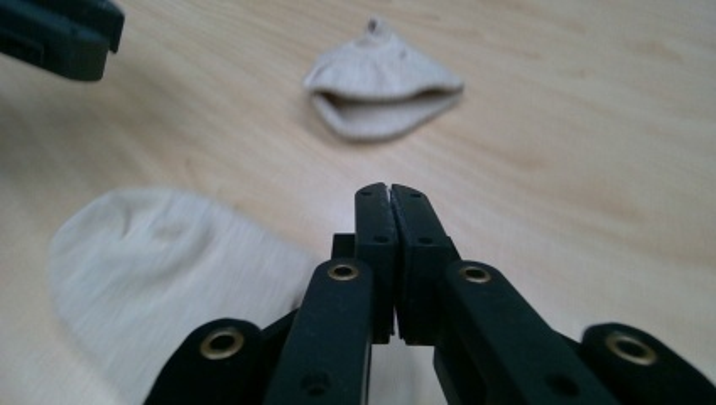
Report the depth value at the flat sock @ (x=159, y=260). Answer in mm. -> 165
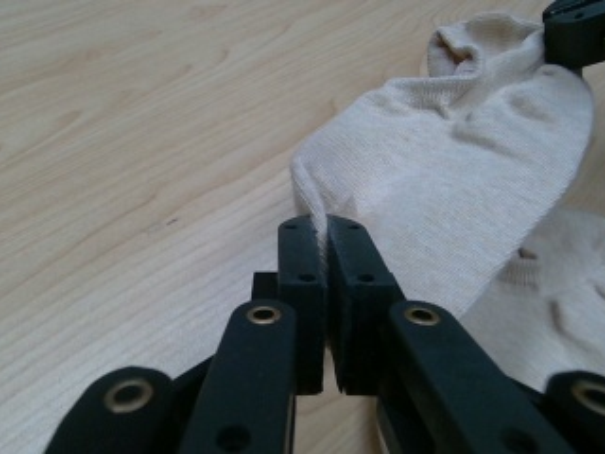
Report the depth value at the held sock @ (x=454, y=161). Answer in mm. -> 146
